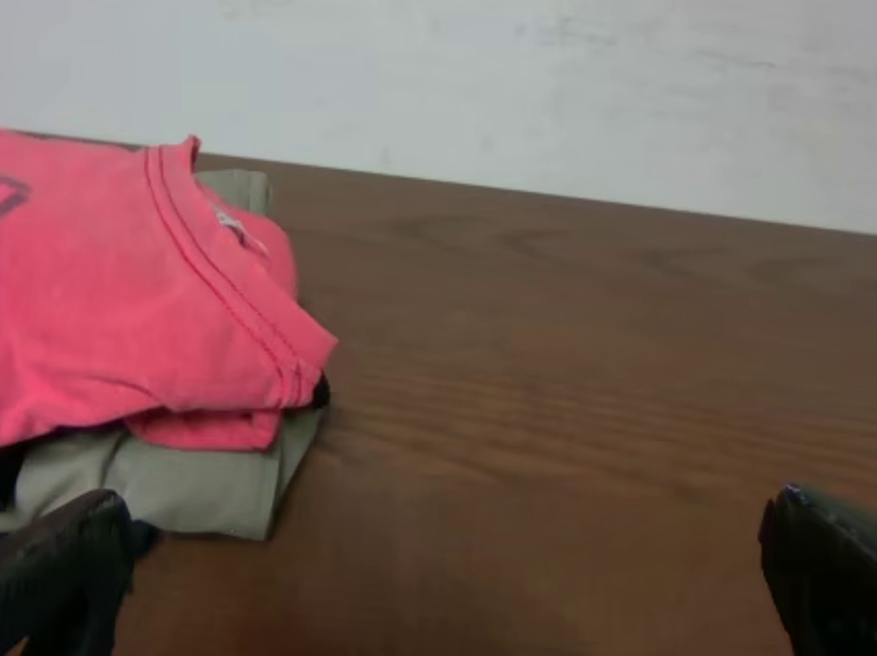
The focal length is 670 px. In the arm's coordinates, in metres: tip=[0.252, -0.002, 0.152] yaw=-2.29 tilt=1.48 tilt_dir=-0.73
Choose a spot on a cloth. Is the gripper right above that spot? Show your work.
Cloth: at (36, 285)
Where the gripper would land: below the picture
Error right in the picture ~ -0.140 m
Error up in the picture ~ 0.139 m
Picture right, in the arm's axes = (cos(yaw), sin(yaw)) = (cos(-2.29), sin(-2.29)) = (-0.659, -0.752)
Picture up, in the arm's axes = (-sin(yaw), cos(yaw)) = (0.752, -0.659)
Move = error right * picture right + error up * picture up = -0.140 * (-0.659, -0.752) + 0.139 * (0.752, -0.659) = (0.197, 0.014) m
Target = tip + move = (0.252, -0.002) + (0.197, 0.014) = (0.449, 0.012) m
Length of the move = sqrt(0.197**2 + 0.014**2) = 0.197 m
Lined up (within 0.02 m)? 0.197 >= 0.02, so no
